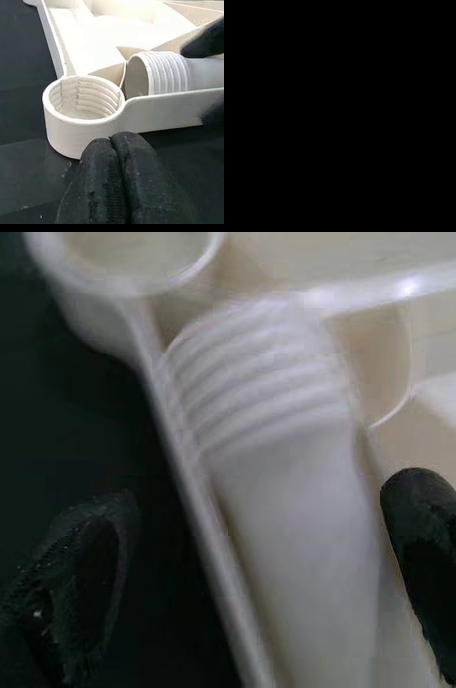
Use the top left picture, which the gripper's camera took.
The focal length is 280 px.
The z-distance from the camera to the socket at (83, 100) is two hundred twenty-five millimetres.
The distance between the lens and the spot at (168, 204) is sixty-one millimetres.
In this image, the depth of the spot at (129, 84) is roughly two hundred forty millimetres.
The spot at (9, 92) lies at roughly two hundred sixty-four millimetres from the camera.
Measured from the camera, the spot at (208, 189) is one hundred ninety-nine millimetres away.
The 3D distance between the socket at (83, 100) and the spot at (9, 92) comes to eighty-five millimetres.
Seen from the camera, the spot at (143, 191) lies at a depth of sixty-four millimetres.
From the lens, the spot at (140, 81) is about two hundred thirty-three millimetres away.
